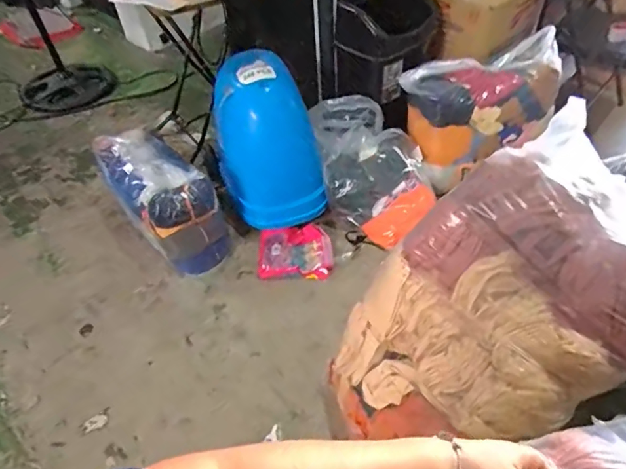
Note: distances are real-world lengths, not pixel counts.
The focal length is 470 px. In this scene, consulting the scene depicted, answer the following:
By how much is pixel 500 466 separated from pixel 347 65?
1837 mm

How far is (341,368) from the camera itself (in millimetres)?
1234

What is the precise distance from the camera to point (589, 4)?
2190 mm

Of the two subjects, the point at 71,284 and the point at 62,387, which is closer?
the point at 62,387

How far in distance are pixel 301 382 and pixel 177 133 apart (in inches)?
61.60

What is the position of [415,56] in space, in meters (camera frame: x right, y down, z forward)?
(0.412, -0.716, 1.880)

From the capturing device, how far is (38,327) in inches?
68.78

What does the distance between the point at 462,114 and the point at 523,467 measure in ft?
5.144

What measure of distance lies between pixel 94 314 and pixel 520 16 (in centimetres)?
210.0

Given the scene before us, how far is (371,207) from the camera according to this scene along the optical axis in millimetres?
1815

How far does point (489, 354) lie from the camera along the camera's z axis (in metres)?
0.920

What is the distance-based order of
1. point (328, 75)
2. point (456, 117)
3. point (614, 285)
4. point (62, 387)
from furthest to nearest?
point (328, 75) → point (456, 117) → point (62, 387) → point (614, 285)

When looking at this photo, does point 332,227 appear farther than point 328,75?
No

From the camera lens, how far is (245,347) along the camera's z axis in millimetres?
1571

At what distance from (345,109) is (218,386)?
112.0 cm

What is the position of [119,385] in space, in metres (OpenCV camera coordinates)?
(-0.629, 0.492, 1.556)

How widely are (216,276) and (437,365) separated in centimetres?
103.1

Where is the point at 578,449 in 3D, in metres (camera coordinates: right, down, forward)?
(0.296, 0.239, 0.515)

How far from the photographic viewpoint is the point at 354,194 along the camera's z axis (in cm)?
178.8

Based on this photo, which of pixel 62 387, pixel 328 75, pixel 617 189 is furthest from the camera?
pixel 328 75

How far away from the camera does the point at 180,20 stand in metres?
1.803

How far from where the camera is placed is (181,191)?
1.597 meters

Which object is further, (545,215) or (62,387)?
(62,387)
